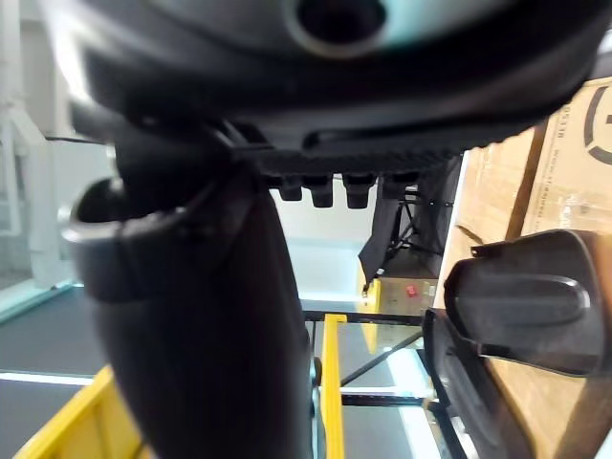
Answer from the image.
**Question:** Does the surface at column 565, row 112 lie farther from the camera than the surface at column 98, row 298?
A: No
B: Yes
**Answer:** B

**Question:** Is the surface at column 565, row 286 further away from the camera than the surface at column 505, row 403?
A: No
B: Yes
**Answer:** A

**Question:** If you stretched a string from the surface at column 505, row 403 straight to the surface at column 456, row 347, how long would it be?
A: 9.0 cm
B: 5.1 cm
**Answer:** A

